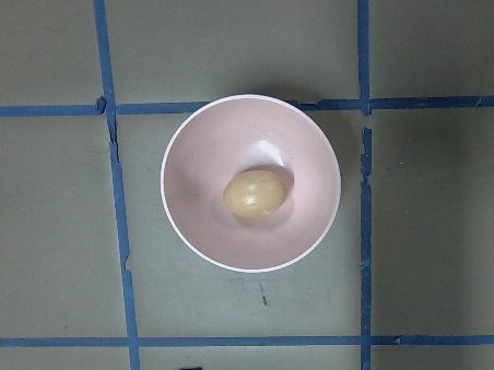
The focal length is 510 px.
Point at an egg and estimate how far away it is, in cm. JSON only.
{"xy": [256, 191], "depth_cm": 44.6}
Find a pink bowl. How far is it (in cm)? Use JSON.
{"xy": [242, 133], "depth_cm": 46.4}
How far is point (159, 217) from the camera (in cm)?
49.2
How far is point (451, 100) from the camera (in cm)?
46.3
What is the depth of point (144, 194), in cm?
48.8
